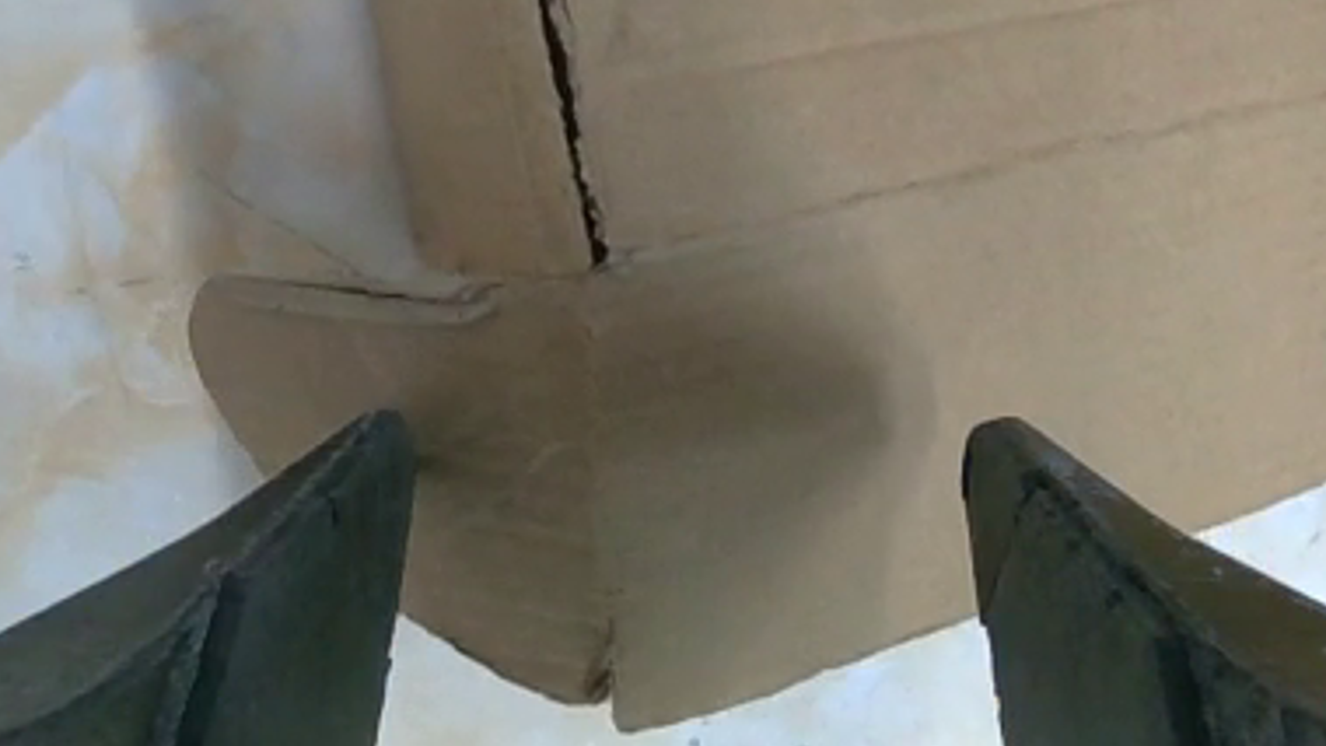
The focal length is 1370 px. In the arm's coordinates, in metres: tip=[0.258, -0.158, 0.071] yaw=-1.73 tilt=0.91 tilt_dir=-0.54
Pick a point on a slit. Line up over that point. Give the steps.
Slit: at (568, 106)
Spot straight below the gripper: (704, 454)
Gap right in the picture ≈ -0.018 m
Gap up in the picture ≈ 0.037 m
Picture right, in the arm's axes = (cos(yaw), sin(yaw)) = (cos(-1.73), sin(-1.73)) = (-0.159, -0.987)
Picture up, in the arm's axes = (-sin(yaw), cos(yaw)) = (0.987, -0.159)
Move = gap right × picture right + gap up × picture up = -0.018 × (-0.159, -0.987) + 0.037 × (0.987, -0.159) = (0.039, 0.012) m
New position = tip + move = (0.258, -0.158) + (0.039, 0.012) = (0.297, -0.146) m
Distance to move = √(0.039² + 0.012²) = 0.041 m
Lined up to begin with (within 0.02 m)? 0.041 ≥ 0.02, so no
